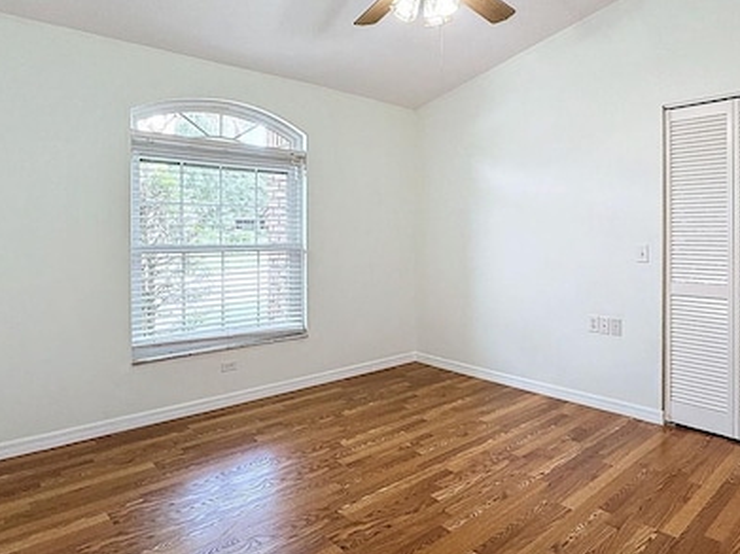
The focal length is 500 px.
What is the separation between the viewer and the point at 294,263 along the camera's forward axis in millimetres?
4244

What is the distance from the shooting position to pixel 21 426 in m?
3.08

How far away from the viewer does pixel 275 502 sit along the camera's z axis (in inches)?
99.0

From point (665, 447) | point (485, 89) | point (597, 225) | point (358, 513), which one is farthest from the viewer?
point (485, 89)

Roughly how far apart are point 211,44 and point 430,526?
126 inches

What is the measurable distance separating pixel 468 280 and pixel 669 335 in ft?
5.58

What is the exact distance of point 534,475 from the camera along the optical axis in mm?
2729

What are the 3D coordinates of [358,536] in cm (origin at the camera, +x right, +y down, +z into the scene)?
(-4, 109, 222)

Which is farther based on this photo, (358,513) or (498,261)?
(498,261)

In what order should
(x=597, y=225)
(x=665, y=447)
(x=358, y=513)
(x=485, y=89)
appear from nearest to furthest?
(x=358, y=513) → (x=665, y=447) → (x=597, y=225) → (x=485, y=89)

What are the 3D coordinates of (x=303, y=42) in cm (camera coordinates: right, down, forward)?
(-46, -169, 345)

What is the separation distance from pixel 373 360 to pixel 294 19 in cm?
300

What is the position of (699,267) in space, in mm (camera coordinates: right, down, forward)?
(2157, -74, 3199)

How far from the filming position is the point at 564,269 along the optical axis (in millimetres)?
3850

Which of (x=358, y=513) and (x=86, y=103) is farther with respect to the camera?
(x=86, y=103)

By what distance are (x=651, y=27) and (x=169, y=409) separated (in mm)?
4245

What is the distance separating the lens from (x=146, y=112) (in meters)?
3.41

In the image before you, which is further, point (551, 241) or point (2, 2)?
point (551, 241)

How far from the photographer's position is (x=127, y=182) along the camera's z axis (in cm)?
332

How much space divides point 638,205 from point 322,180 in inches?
97.0

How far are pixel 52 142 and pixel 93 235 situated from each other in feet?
1.99

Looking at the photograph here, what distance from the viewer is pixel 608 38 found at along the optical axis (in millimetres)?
3431

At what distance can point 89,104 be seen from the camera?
3142 millimetres
